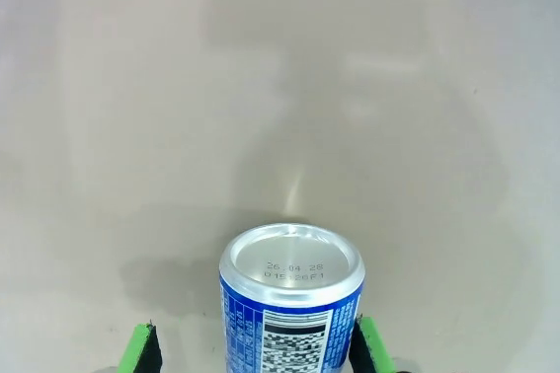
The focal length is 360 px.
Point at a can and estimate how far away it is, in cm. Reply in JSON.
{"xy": [290, 276], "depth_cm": 12.5}
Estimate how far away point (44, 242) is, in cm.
17.2
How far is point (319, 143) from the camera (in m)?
0.131
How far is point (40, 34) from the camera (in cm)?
12.3
